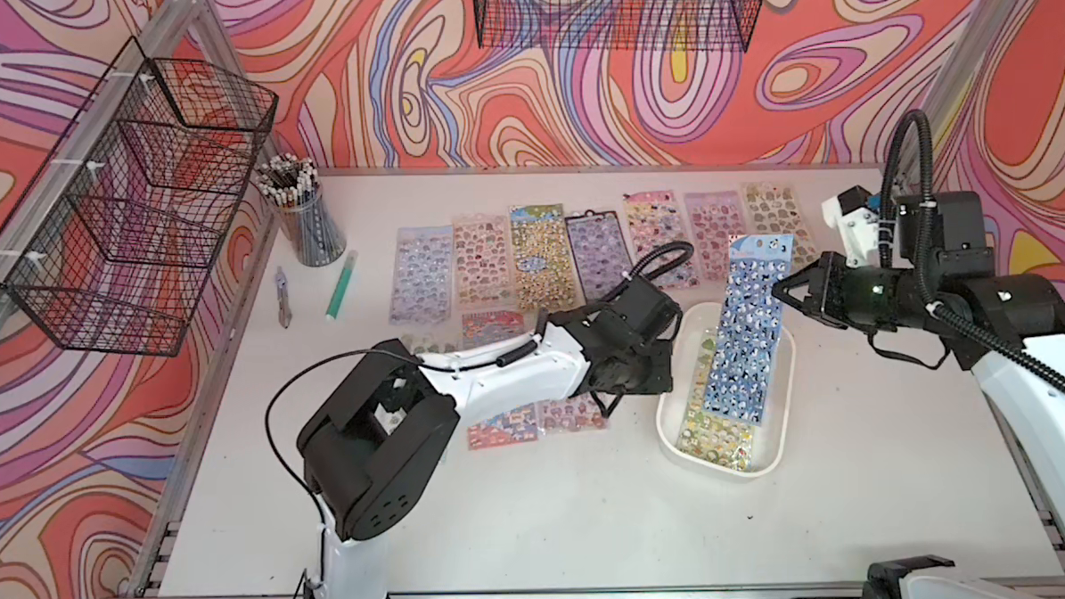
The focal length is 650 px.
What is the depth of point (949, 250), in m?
0.555
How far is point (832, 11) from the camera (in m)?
1.033
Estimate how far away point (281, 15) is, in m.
1.014
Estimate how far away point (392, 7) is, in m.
1.015
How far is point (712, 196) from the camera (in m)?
1.187
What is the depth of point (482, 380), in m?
0.534
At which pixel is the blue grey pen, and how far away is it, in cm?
(281, 281), 105.4 cm
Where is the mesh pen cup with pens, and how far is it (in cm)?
(291, 185), 96.1 cm
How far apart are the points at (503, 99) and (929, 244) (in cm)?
76.0
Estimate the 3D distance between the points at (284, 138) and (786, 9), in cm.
89.9
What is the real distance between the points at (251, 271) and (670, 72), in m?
0.803
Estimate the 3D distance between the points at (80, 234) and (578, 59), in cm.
73.2
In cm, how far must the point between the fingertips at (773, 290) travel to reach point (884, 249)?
13.0
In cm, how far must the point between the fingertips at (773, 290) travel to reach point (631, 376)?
19.0
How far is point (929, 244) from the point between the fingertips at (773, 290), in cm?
20.8
